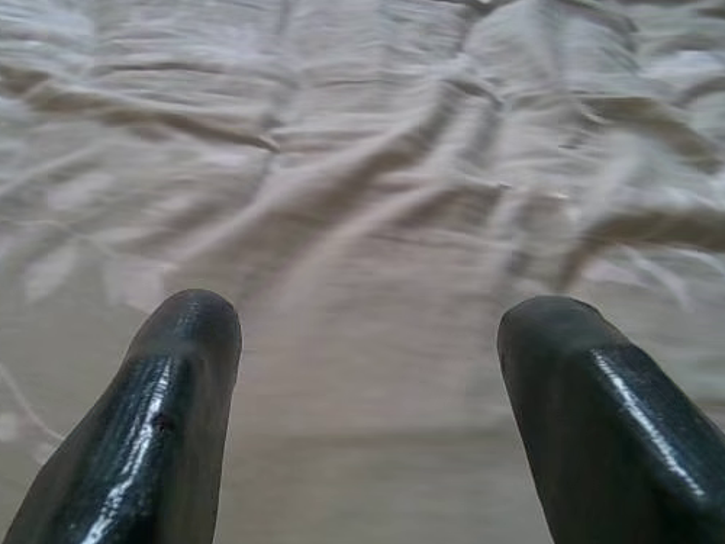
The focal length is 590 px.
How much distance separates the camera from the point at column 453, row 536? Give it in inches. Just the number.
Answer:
8.9
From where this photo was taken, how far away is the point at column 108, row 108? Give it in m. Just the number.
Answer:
0.349
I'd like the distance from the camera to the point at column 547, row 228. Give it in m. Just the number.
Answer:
0.342
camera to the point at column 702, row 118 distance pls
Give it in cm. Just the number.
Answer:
44.1
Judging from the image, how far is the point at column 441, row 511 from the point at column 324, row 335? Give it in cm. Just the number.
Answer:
9.3
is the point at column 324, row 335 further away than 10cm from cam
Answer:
yes
